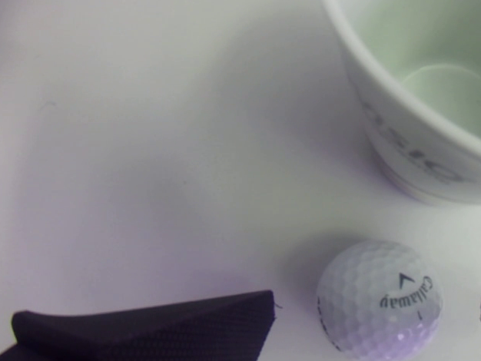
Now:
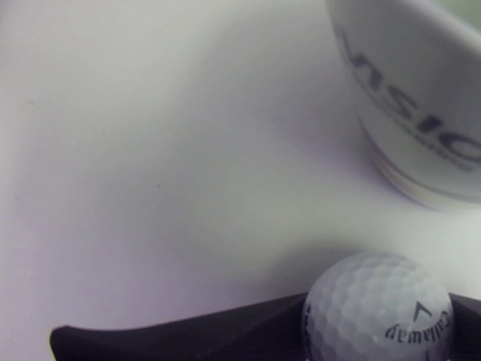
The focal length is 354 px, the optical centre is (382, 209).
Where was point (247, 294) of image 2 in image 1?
[260, 282]
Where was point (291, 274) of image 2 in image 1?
[303, 261]
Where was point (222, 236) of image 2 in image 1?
[237, 228]
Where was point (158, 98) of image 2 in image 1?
[173, 98]
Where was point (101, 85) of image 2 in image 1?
[116, 84]
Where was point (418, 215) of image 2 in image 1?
[419, 209]
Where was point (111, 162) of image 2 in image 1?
[128, 158]
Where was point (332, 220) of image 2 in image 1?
[339, 213]
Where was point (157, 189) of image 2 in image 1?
[173, 184]
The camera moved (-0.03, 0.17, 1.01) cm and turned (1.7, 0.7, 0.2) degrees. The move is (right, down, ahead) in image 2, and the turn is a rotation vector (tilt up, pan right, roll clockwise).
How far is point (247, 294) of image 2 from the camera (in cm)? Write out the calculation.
Same point in image 1: (260, 282)
Lens distortion: too large to triangulate
Estimated depth ≈ 11.7 cm
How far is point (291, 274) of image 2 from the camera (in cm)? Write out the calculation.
Same point in image 1: (303, 261)
Lens distortion: small
Without the rotation = (303, 261) rotated by (-1.7, -0.7, -0.2) degrees = (298, 272)
Shift in x = 298 − 291 = 7 px, too small to triangulate
Estimated depth ≈ 11.9 cm
